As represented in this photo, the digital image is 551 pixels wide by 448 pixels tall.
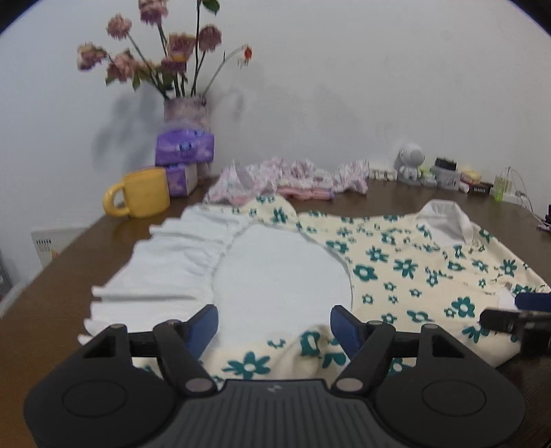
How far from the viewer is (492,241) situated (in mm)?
300

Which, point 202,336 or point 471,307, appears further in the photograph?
point 471,307

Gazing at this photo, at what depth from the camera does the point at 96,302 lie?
0.23 metres

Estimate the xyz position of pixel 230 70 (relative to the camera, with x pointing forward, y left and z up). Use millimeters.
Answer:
(606, 133, 527)

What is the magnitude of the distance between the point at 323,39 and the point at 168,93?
482mm

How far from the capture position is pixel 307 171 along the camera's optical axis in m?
0.64

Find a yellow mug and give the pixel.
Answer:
(141, 193)

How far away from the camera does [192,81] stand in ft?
1.79

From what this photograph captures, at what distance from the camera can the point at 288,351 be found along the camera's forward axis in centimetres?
14.1

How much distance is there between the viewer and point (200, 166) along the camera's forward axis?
0.64 m

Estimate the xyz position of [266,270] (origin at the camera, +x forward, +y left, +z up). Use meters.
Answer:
(0.280, 0.010, -0.022)

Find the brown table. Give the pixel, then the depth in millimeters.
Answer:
(62,293), 231 millimeters

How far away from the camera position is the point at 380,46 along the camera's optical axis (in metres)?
0.57

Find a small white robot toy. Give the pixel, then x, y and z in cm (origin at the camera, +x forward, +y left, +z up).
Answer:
(409, 162), at (69.9, -42.5, 28.1)

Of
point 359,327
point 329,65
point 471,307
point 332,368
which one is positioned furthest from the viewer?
point 329,65

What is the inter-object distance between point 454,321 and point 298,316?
0.512 feet

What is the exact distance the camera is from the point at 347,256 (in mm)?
303

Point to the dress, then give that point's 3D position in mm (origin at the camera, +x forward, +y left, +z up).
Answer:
(396, 269), at (278, -142, -22)

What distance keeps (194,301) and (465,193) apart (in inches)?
35.41

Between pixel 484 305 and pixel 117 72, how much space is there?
74.3 cm

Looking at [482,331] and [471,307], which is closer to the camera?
[482,331]
